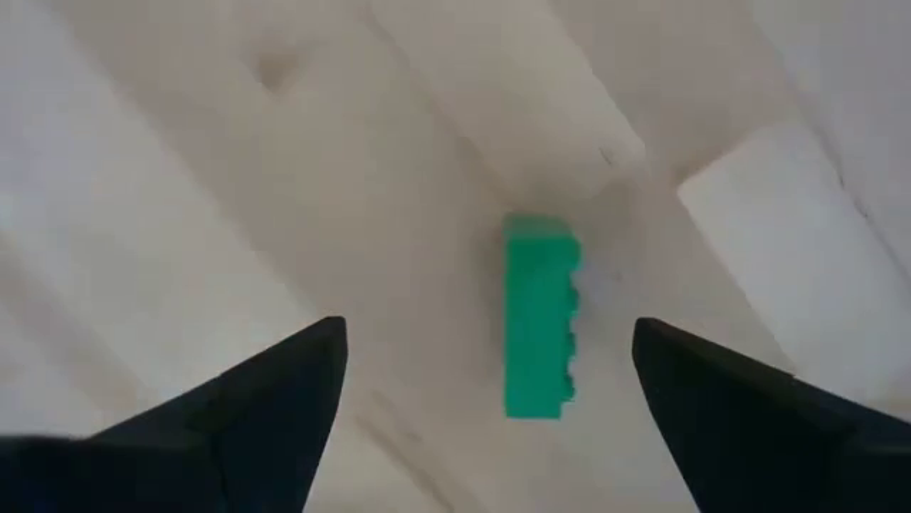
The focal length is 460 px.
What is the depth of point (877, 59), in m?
0.14
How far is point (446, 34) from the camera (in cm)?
15.3
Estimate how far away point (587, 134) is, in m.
0.16
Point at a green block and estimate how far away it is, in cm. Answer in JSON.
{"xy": [541, 317], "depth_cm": 14.6}
